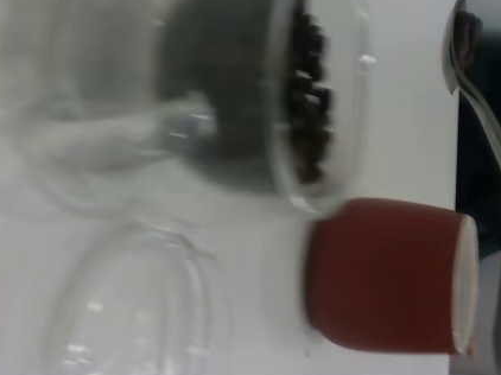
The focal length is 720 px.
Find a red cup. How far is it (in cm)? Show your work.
Pixel: (392, 266)
Opposite edges: (388, 352), (397, 200)
Size in the image = sqrt((397 - 388)^2 + (352 - 200)^2) = 152 px
Real size: about 8.7 cm
Distance from the camera = focal length * real size / size in the image = 720 * 8.7 / 152 = 41.2 cm
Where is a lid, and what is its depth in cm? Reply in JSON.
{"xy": [133, 337], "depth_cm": 27.2}
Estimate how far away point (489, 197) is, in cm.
119.1
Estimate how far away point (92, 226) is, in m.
0.246
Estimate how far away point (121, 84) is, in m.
0.231
